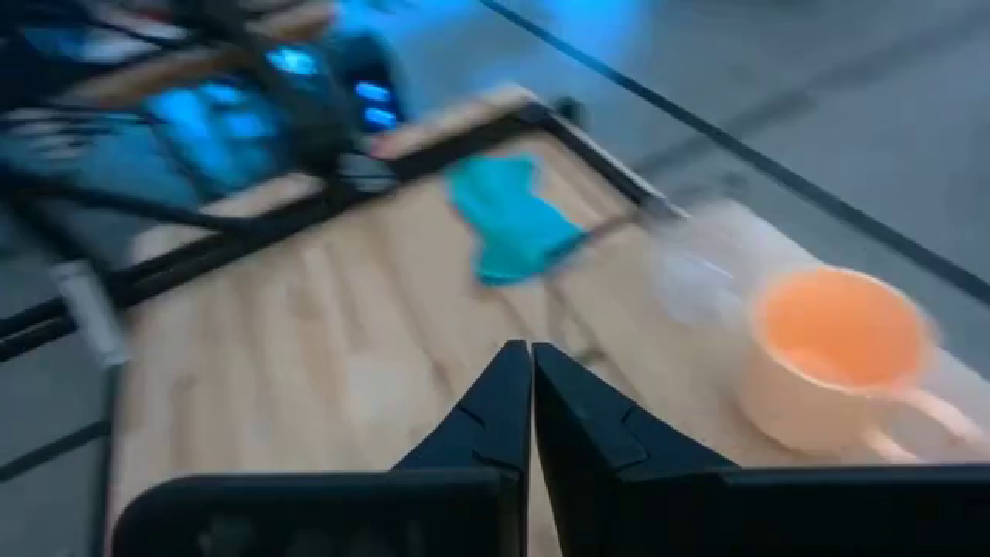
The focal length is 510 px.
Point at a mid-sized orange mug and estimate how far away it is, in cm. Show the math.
Pixel: (843, 333)
Endpoints: (859, 444), (877, 281)
Apparent size = sqrt((877 - 859)**2 + (444 - 281)**2) = 164 px
True size ~ 9.9 cm
Distance = focal length * true size / apparent size = 510 * 9.9 / 164 = 30.8 cm
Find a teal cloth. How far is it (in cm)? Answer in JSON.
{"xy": [523, 231], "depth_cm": 67.5}
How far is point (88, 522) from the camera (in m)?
0.53
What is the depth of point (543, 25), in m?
3.27
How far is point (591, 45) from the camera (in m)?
2.95
